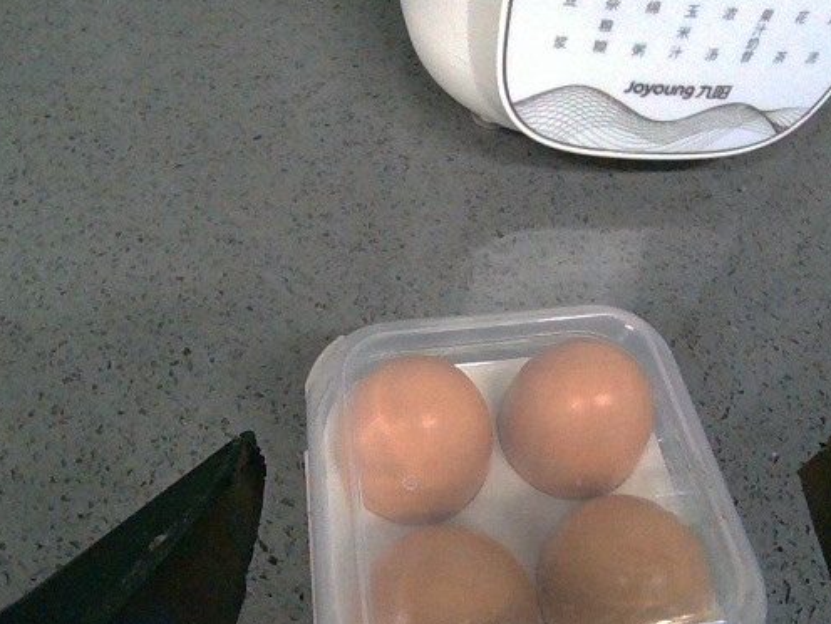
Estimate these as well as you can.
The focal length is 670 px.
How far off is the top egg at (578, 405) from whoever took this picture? From the lens, the top egg at (578, 405) is about 17.0 cm away.
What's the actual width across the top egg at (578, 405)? The span of the top egg at (578, 405) from edge to edge is 3.7 cm.
